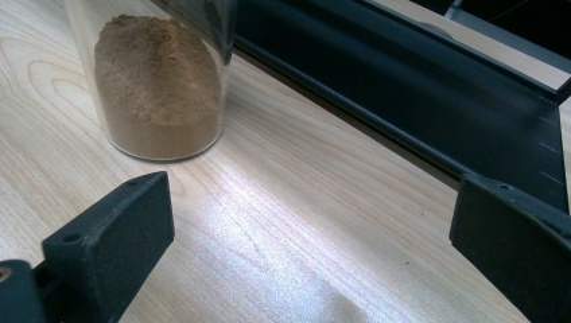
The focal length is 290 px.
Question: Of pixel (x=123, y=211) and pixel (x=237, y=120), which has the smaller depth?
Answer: pixel (x=123, y=211)

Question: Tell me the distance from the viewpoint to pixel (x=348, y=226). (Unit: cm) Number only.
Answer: 18.2

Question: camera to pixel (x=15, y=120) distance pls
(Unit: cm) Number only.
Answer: 18.5

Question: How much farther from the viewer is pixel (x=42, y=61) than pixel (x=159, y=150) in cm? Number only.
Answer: 5.0

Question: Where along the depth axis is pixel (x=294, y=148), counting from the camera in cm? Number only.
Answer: 21.8

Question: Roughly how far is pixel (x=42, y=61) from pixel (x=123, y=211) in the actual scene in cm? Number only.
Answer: 23.9

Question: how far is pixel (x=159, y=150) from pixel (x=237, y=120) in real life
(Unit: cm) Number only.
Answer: 6.7

